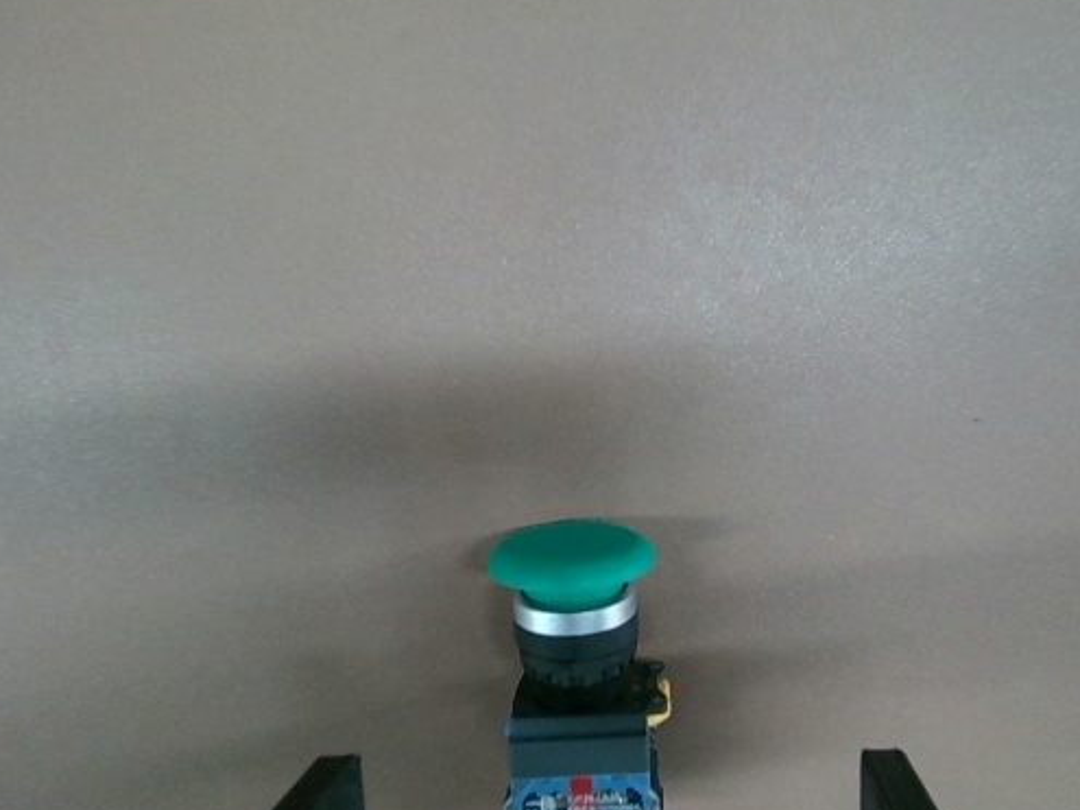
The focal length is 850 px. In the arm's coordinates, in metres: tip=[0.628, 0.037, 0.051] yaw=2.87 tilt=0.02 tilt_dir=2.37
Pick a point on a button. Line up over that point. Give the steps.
Button: pixel (585, 745)
Where the gripper would land: (617, 700)
Offset right in the image: about -0.007 m
Offset up in the image: about -0.010 m
Image right, in the arm's axes = (cos(yaw), sin(yaw)) = (cos(2.87), sin(2.87)) = (-0.963, 0.268)
Image up, in the arm's axes = (-sin(yaw), cos(yaw)) = (-0.268, -0.963)
Move = offset right * image right + offset up * image up = -0.007 * (-0.963, 0.268) + (-0.010) * (-0.268, -0.963) = (0.009, 0.008) m
Target = tip + move = (0.628, 0.037) + (0.009, 0.008) = (0.637, 0.045) m
Distance to move = sqrt(0.009^2 + 0.008^2) = 0.012 m
Lined up before the move (within 0.02 m)? 0.012 < 0.02, so yes
